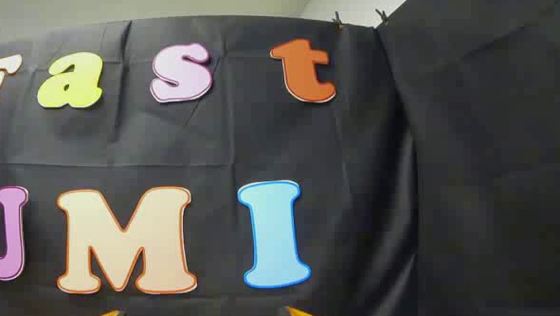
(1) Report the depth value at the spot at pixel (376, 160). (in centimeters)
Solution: Approx. 87.9 centimeters.
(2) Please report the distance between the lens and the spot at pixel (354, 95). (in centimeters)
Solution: Approx. 96.1 centimeters.
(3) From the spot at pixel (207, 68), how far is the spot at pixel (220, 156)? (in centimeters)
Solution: Approx. 33.9 centimeters.
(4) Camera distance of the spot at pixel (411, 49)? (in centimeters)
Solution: Approx. 92.3 centimeters.
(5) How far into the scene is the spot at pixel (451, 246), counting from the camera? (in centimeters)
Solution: Approx. 72.0 centimeters.
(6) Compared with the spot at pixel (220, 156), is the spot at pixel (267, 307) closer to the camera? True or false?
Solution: True.
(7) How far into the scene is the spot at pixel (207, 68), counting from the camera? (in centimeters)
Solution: Approx. 91.9 centimeters.
